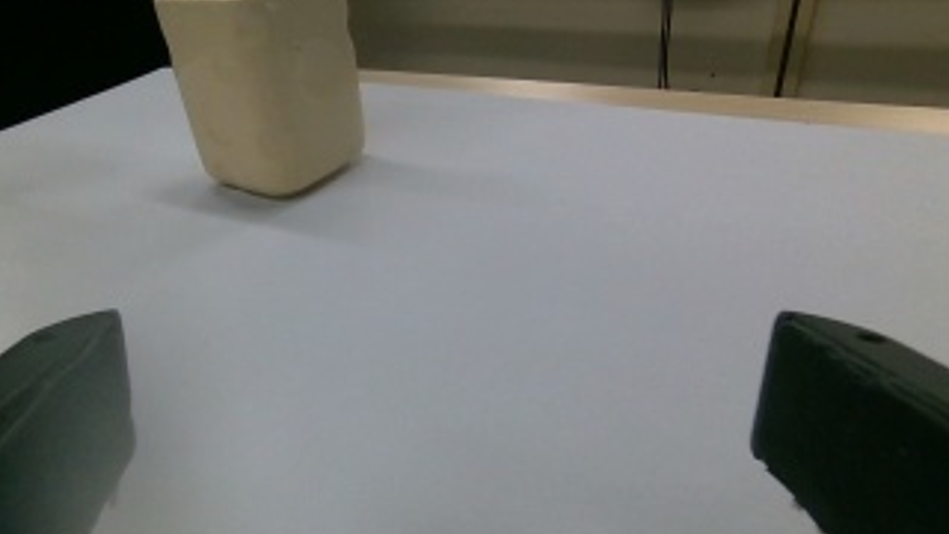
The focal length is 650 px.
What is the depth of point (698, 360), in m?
0.214
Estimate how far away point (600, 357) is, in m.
0.221
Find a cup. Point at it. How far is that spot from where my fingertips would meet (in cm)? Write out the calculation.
Where the fingertips would meet: at (432, 327), depth ≈ 11.2 cm
Cup: at (262, 78), depth ≈ 32.1 cm
Ahead = object depth − fingertip depth = 32.1 − 11.2 = 20.9 cm
Right of the fingertips ≈ -6.8 cm
Down from the fingertips ≈ -11.2 cm
Distance = √(ahead² + right² + down²) = √(20.9² + (-6.8)² + (-11.2)²) = 24.7 cm
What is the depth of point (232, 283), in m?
0.295
